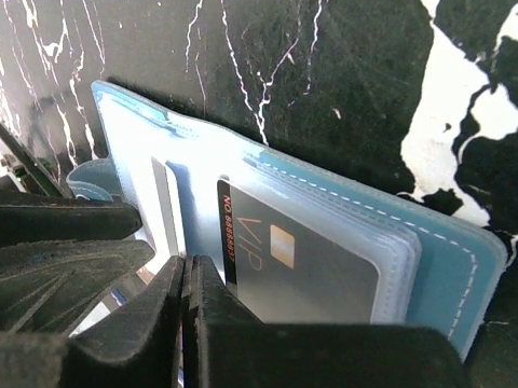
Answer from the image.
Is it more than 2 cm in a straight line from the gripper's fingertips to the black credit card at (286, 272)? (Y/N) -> Y.
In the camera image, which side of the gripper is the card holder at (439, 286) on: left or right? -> Right.
